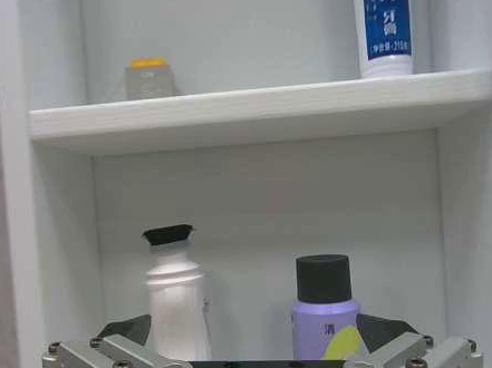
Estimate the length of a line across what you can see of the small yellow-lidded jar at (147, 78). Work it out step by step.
Physical span ≈ 3.5 cm
Endpoints: (124, 81), (173, 76)
Apparent span = √((173 − 124)² + (81 − 76)²) = 49 px
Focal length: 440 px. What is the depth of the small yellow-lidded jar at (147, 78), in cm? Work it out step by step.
Distance = focal length × physical span ÷ apparent span = 440 × 3.5 ÷ 49 = 31.4 cm
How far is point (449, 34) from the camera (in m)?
0.274
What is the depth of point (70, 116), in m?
0.254
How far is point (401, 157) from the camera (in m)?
0.330
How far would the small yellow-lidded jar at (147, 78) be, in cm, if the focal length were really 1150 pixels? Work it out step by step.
Distance = focal length × physical span ÷ apparent span = 1150 × 3.5 ÷ 49 = 82.1 cm
